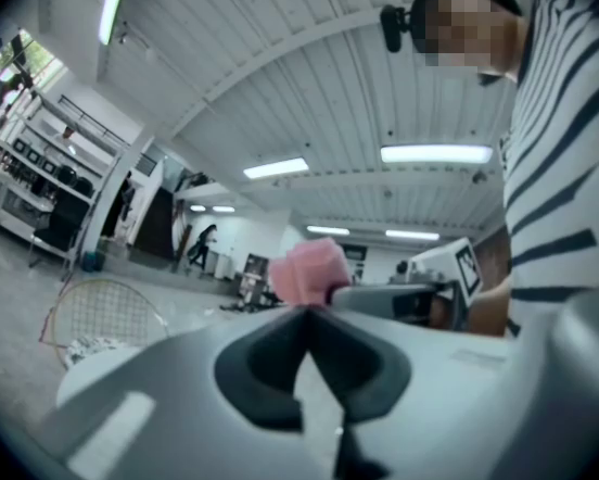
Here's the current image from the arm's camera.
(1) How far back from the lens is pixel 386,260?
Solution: 14.6 ft
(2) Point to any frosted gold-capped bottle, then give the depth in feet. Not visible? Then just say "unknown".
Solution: unknown
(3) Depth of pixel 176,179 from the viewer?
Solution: 16.7 ft
